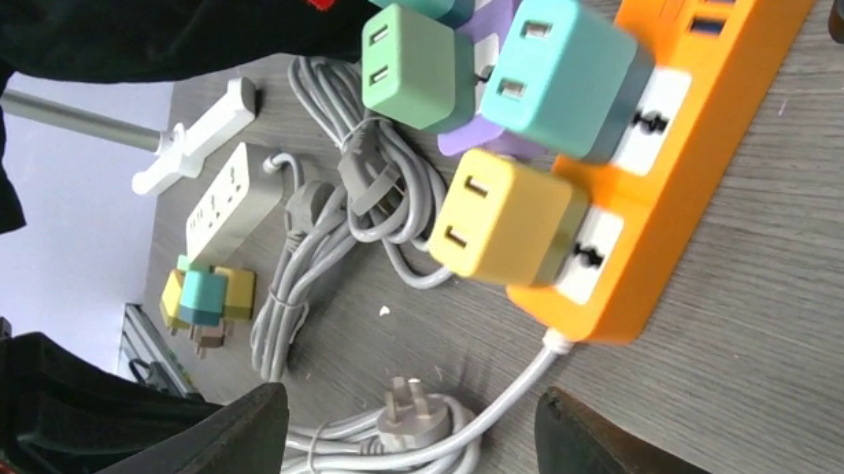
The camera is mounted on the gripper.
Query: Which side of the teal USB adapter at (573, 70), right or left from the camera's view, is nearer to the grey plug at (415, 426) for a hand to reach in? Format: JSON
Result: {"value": "left"}
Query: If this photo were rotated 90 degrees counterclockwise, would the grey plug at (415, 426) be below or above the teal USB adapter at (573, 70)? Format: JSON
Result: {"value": "below"}
